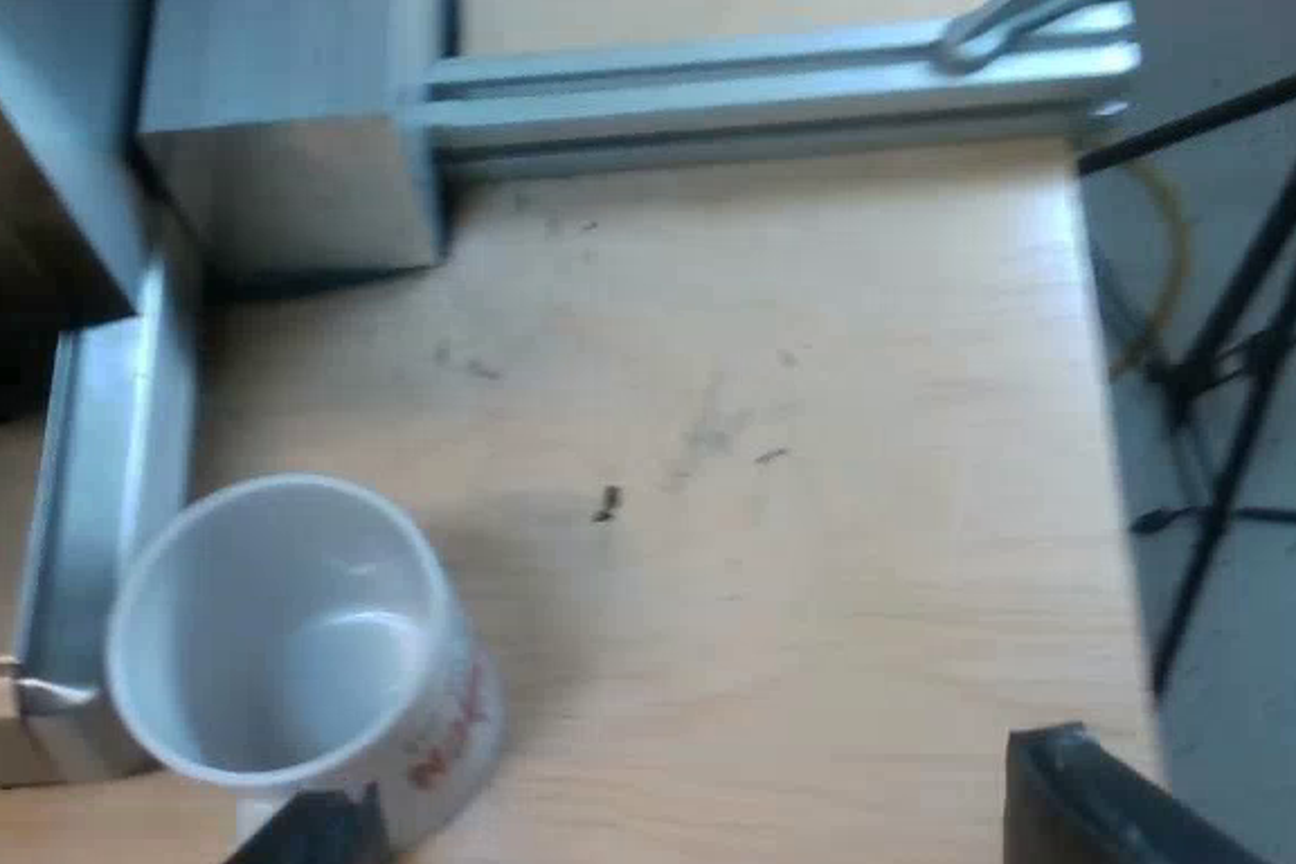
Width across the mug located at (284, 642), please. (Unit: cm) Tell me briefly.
About 8.0 cm.

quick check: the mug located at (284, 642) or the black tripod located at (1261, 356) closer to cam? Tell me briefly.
The mug is closest.

